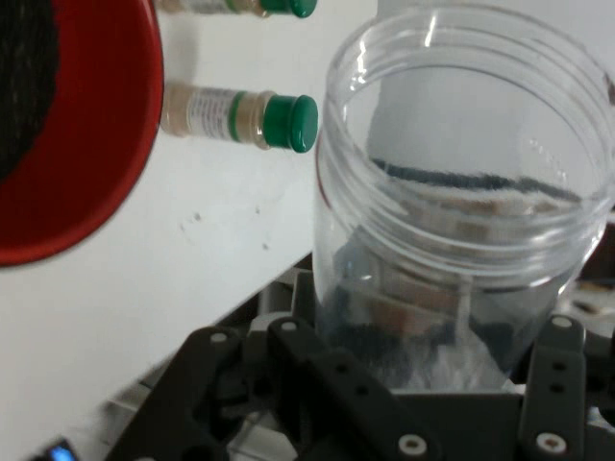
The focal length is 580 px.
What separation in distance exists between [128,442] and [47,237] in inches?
6.54

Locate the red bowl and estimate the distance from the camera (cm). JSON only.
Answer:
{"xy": [107, 126], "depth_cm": 28.6}

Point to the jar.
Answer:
(471, 240)

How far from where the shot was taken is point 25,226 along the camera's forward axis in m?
0.247

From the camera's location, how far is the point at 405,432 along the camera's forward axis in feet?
0.315

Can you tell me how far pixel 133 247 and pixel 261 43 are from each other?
0.688 ft

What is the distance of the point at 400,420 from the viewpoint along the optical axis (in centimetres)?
9.9

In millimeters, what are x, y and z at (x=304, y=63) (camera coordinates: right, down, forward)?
(-4, -162, 567)

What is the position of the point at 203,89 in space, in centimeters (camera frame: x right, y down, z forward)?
(-6.7, -9.0, 37.5)

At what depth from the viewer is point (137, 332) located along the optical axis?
40.9cm

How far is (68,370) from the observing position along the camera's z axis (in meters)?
0.356

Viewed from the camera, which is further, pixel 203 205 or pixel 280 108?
pixel 203 205

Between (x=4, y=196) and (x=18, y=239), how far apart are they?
35mm

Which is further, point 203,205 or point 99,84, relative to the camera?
point 203,205

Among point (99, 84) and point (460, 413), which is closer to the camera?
point (460, 413)

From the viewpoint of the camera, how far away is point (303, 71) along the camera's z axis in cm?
56.8

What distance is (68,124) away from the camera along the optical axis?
286mm

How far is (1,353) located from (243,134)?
0.597ft

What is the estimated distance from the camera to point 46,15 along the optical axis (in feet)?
0.837
